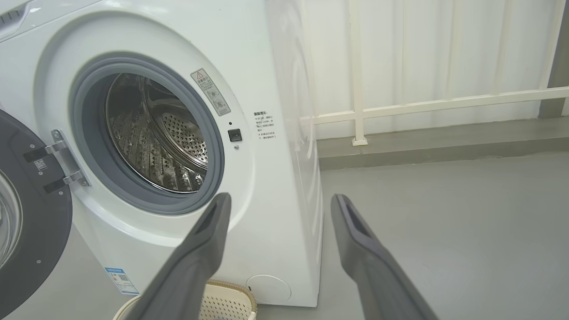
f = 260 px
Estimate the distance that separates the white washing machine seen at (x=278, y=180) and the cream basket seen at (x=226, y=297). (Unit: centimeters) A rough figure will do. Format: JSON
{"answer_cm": 31}
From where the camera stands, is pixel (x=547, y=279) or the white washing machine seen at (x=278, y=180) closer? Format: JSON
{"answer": "white washing machine seen at (x=278, y=180)"}
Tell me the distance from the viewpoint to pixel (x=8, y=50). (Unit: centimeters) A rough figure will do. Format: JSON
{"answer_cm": 41}
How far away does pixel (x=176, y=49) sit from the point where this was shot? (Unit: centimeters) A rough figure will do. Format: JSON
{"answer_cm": 38}
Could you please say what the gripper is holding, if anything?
The gripper does not appear to be holding anything.
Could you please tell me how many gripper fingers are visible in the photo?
Two gripper fingers are visible.
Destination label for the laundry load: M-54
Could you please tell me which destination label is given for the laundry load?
The destination label for the laundry load is M-54.
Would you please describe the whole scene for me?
A white front-loading washing machine stands on a grey floor with its round door open, showing a metal drum inside. A cream basket is partly visible below it, and a white railing runs in front of a pale wall on the right.
